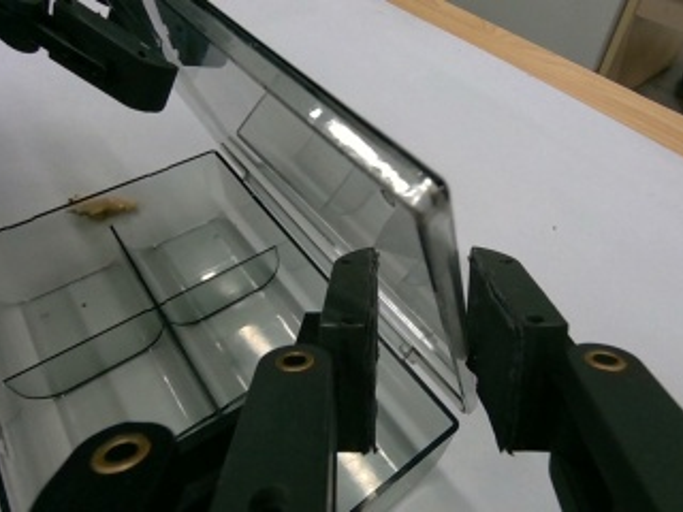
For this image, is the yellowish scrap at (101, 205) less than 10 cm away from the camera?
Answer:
no
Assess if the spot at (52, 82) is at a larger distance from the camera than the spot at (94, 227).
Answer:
yes
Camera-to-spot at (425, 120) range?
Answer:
34.4 cm
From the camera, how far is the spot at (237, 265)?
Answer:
25.0 cm
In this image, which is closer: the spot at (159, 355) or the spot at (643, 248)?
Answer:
the spot at (159, 355)
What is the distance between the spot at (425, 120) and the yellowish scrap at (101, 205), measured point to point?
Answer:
22.4 cm
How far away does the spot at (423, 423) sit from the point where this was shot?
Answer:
19.3 cm
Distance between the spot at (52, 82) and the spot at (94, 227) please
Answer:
21.0 cm
